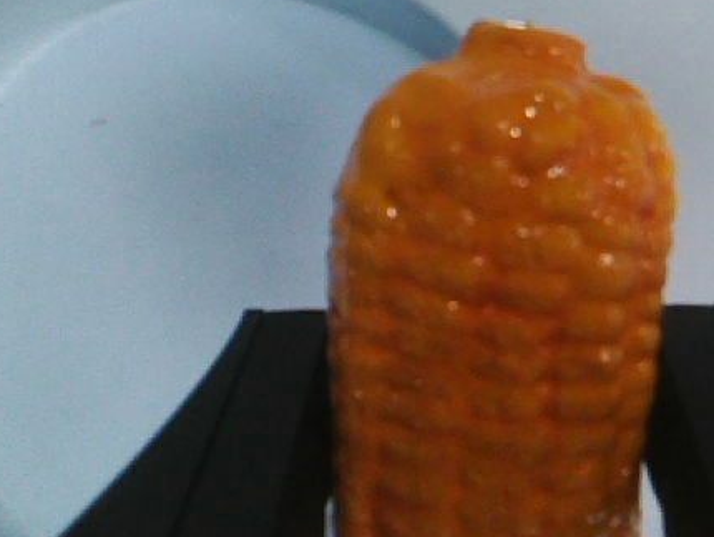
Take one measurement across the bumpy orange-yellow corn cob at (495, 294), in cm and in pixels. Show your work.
Physical size ~ 4.0 cm
Edge pixels: (331, 294), (660, 294)
Size in pixels = 660 - 331 = 329 px
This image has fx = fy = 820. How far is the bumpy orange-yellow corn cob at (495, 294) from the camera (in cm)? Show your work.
Depth = focal length * physical size / size in pixels = 820 * 4.0 / 329 = 10.0 cm
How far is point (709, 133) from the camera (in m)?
0.219
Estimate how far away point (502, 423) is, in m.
0.092
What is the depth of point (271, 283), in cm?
21.4
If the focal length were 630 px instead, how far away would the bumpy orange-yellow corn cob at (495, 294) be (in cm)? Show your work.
Depth = focal length * physical size / size in pixels = 630 * 4.0 / 329 = 7.7 cm
